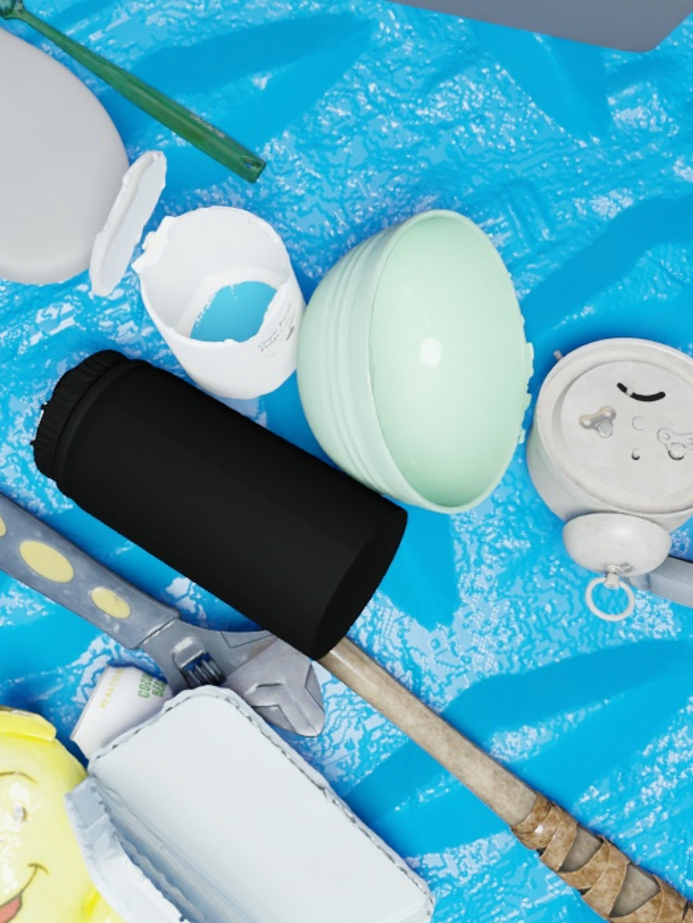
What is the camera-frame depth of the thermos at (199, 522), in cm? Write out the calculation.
Opposite edges: (51, 393), (376, 591)
Actual size parallel to the image plane ≈ 19.5 cm
Size in the image = √((376 − 51)² + (591 − 393)²) = 381 px
Focal length ≈ 1220 px
Depth = focal length × actual size / size in the image = 1220 × 19.5 / 381 = 62.4 cm
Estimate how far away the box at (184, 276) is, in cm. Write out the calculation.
Opposite edges: (111, 205), (295, 365)
Actual size parallel to the image plane ≈ 12.1 cm
Size in the image = √((295 − 111)² + (365 − 205)²) = 244 px
Depth = focal length × actual size / size in the image = 1220 × 12.1 / 244 = 60.5 cm
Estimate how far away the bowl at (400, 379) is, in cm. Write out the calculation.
Opposite edges: (431, 209), (429, 510)
Actual size parallel to the image plane ≈ 15.5 cm
Size in the image = √((431 − 429)² + (510 − 209)²) = 301 px
Depth = focal length × actual size / size in the image = 1220 × 15.5 / 301 = 62.8 cm
